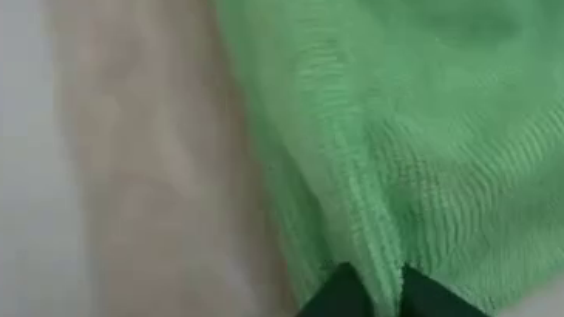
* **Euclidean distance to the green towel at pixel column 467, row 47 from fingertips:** 82 millimetres
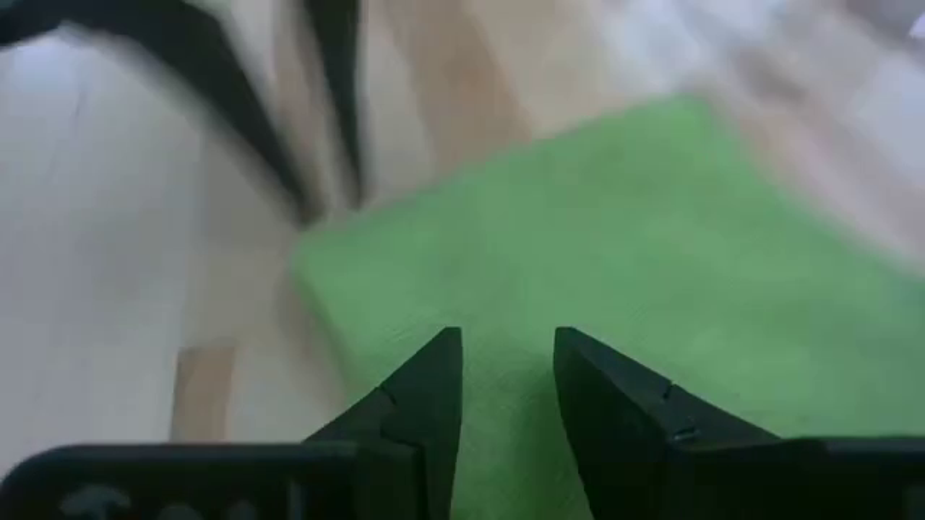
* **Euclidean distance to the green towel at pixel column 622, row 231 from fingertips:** 79 millimetres
